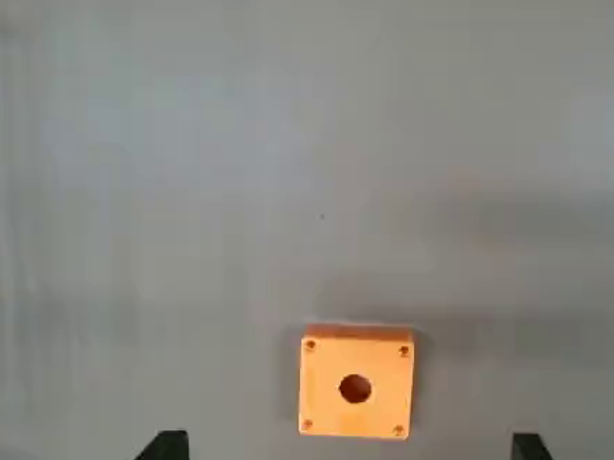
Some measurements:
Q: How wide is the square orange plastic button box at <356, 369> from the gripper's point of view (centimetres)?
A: Probably around 7.6cm.
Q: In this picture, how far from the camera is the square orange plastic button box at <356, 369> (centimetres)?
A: About 37.2cm from the camera.
